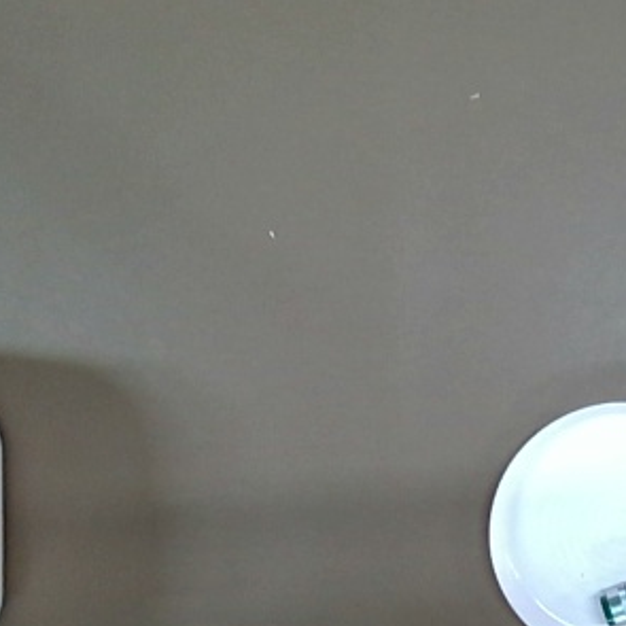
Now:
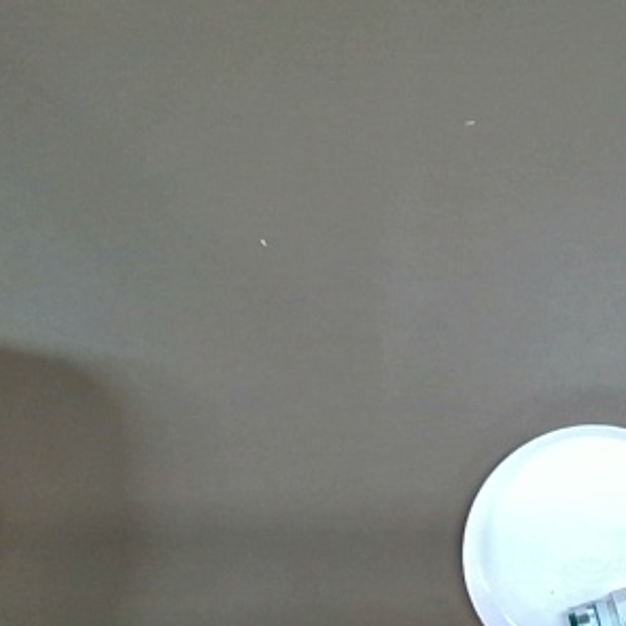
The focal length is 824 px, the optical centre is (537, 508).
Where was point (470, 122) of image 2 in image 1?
[474, 95]
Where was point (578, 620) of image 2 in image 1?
[609, 602]
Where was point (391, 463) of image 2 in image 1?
[413, 451]
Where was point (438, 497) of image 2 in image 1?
[462, 483]
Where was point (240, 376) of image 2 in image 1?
[257, 371]
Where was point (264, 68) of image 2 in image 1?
[261, 54]
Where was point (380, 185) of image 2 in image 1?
[386, 167]
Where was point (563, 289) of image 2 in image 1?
[579, 263]
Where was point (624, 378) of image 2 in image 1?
out of view
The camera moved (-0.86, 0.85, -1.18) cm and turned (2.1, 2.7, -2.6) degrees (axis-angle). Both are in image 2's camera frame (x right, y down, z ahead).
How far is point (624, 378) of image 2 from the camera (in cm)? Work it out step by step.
In image 1: out of view, so can't triangulate
Depth: about 58.7 cm
